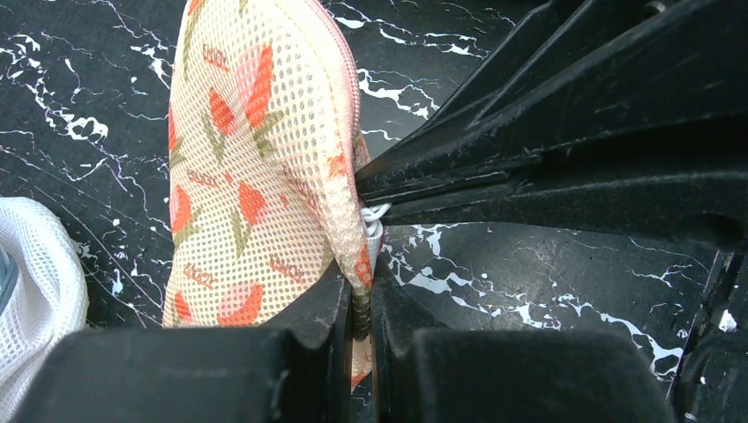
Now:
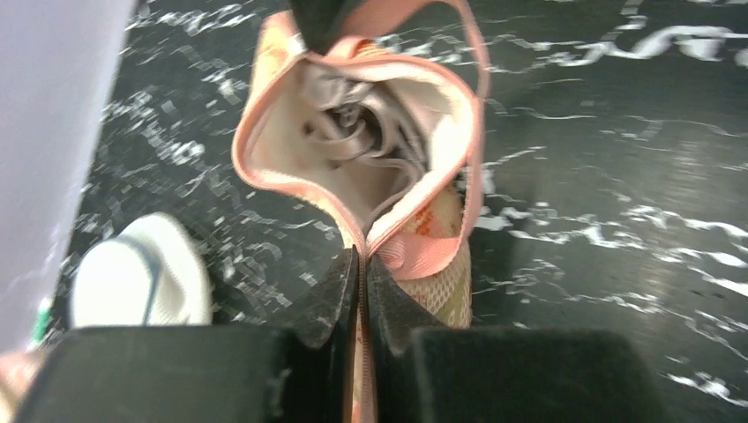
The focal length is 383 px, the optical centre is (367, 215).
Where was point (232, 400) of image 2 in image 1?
on the gripper
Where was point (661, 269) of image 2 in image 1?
hidden
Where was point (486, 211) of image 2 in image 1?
[427, 271]
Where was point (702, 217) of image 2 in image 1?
[605, 310]
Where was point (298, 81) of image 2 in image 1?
hidden
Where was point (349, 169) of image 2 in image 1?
hidden
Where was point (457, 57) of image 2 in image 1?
[422, 112]
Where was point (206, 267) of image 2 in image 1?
[85, 275]
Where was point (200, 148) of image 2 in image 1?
[101, 129]
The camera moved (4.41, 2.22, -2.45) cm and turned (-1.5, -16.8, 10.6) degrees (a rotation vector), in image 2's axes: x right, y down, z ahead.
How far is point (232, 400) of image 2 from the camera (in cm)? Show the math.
Same point in image 1: it moves with the camera, so can't triangulate
Depth: about 3.4 cm
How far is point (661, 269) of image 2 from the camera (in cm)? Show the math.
Same point in image 1: hidden, so can't triangulate
Depth: about 24.5 cm
